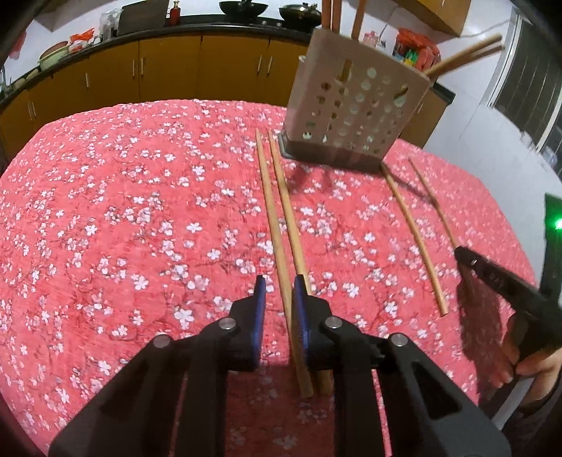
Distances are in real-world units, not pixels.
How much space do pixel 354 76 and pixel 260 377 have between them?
0.24 m

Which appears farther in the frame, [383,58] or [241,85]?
[241,85]

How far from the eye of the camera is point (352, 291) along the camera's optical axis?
144 mm

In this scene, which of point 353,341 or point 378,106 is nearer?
point 353,341

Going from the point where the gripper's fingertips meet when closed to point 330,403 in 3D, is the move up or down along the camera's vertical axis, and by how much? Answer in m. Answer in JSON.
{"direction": "down", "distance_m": 0.068}

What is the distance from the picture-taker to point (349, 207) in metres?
0.20

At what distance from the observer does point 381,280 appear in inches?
6.13

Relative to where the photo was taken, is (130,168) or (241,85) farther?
(241,85)

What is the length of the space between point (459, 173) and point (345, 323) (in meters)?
0.57

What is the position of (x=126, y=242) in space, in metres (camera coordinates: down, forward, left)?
(0.010, 0.127, 0.111)

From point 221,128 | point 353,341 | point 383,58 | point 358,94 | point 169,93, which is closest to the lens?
point 353,341

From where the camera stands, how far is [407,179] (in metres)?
0.27

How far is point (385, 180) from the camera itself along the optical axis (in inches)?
9.85

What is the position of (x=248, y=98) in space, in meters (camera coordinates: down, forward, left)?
(-0.803, 1.144, 0.198)

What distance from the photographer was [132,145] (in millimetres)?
190

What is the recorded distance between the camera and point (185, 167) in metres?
0.18

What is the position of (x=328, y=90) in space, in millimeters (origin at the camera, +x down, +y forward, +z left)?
(-125, 162, -43)

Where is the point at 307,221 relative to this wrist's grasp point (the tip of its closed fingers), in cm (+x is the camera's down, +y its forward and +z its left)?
(-4.1, 4.4, -2.2)

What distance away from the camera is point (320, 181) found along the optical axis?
0.21 m

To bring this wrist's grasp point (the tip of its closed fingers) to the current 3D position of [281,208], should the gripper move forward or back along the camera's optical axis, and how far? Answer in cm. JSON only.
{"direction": "forward", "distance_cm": 4.7}

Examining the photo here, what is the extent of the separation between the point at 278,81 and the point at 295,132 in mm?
1173

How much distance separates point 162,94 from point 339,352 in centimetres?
145.3

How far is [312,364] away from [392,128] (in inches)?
9.35

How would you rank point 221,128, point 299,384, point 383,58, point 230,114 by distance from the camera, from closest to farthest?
point 299,384, point 383,58, point 221,128, point 230,114

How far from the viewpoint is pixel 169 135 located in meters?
0.21

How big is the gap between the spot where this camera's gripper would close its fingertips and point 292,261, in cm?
2.4

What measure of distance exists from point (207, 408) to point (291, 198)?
0.17 metres
